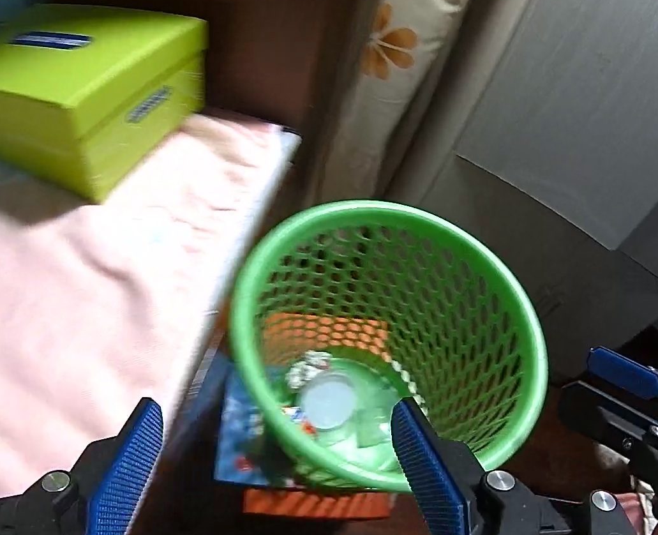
Input: The lime green box at (70, 84) is it farther from camera than the orange box at (312, 503)? Write 1 for yes and 0 for no.
Output: 0
Input: Compared with point (525, 324), is point (85, 30) farther from the camera? Write 1 for yes and 0 for no.
Output: 0
Input: Could you check if point (422, 368) is closer to the camera than 8 inches? Write 1 for yes and 0 for no.
Output: 0
Input: Is point (114, 461) nearer to the camera than point (566, 67), or the other way round?
Output: Of point (114, 461) and point (566, 67), the one nearer the lens is point (114, 461).
Input: Please report the distance between the lens and point (194, 209). Use inches.
Output: The distance between the camera and point (194, 209) comes out to 10.0 inches.
